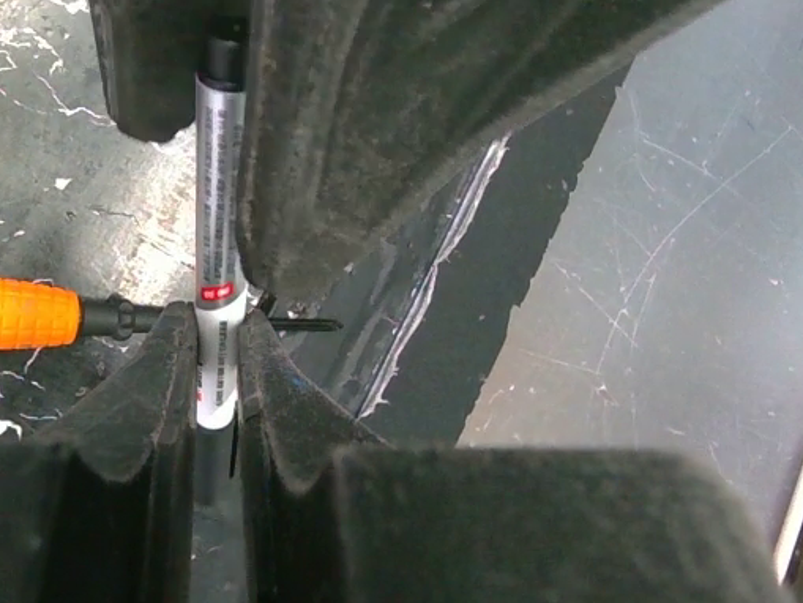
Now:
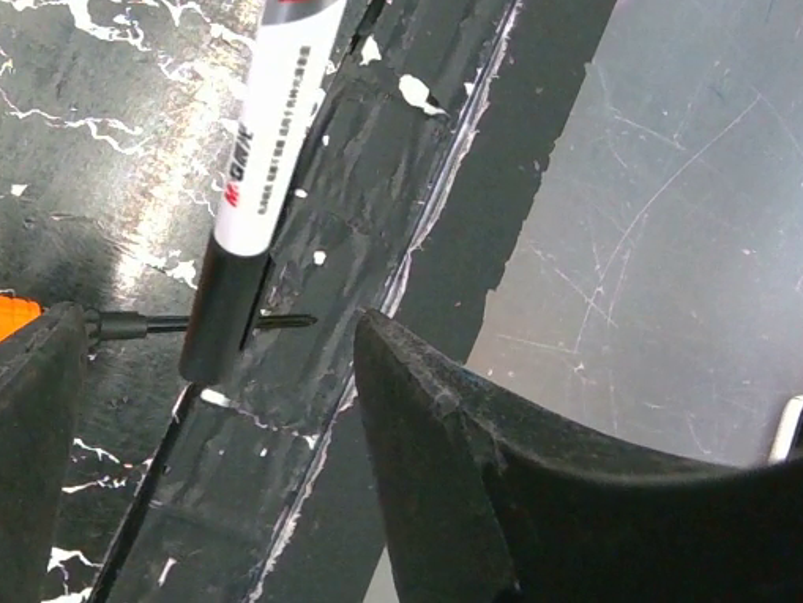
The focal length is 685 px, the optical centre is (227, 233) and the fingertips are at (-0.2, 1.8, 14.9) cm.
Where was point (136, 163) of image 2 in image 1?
[175, 163]
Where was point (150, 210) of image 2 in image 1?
[187, 210]
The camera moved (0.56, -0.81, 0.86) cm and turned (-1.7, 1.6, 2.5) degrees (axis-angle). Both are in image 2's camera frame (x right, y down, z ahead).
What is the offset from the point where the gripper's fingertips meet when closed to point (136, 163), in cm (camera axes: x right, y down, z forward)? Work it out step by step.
In image 1: (175, 163)
Lens distortion: small
Without the rotation = (175, 163) rotated by (1.7, -1.6, -2.5) degrees = (152, 145)
Parallax in y = 145 - 163 = -18 px
Pixels from centre = 145 - 233 = -88 px
Depth = (focal length * move down - pixels from centre * move ahead) / parallax = (685 * (-0.81) - (-88) * 0.86) / (-18) = (-554.85 - (-75.68)) / (-18) = -479.17 / (-18) = 26.6 cm
Right of the camera = (x - centre x) * depth / focal length = (136 - 227) * 26.6 / 685 = -3.5 cm
Down from the camera = (y - centre y) * depth / focal length = (163 - 233) * 26.6 / 685 = -2.7 cm
From the fingertips = (right, down, depth) - fingertips = (-3.5, -2.7, 26.6) - (-0.2, 1.8, 14.9) = (-3.3, -4.5, 11.7) cm
Between the fingers? no
